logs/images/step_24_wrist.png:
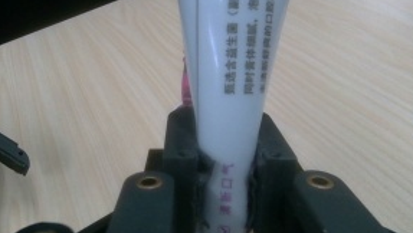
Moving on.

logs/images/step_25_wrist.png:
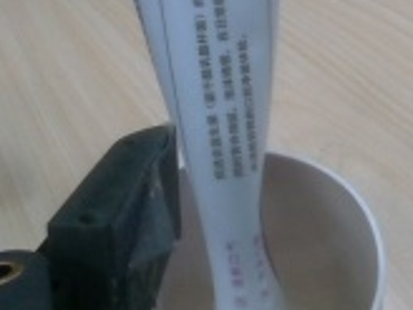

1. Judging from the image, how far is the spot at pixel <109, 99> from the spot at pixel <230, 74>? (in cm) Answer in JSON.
{"estimate_cm": 23.9}
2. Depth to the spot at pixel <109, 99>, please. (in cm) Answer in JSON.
{"estimate_cm": 34.9}
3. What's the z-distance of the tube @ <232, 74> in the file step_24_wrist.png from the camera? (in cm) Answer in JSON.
{"estimate_cm": 6.9}
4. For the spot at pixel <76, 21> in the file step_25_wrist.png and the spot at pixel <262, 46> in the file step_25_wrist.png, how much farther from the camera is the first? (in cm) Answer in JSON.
{"estimate_cm": 29.8}
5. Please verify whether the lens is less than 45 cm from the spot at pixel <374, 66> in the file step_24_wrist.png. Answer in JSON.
{"estimate": true}
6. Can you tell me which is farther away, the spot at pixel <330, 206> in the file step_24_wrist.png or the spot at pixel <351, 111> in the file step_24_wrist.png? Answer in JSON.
{"estimate": "spot at pixel <351, 111> in the file step_24_wrist.png"}
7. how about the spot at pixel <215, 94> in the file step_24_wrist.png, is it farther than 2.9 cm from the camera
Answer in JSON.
{"estimate": true}
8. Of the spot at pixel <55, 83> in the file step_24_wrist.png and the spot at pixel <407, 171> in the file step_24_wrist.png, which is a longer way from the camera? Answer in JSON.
{"estimate": "spot at pixel <55, 83> in the file step_24_wrist.png"}
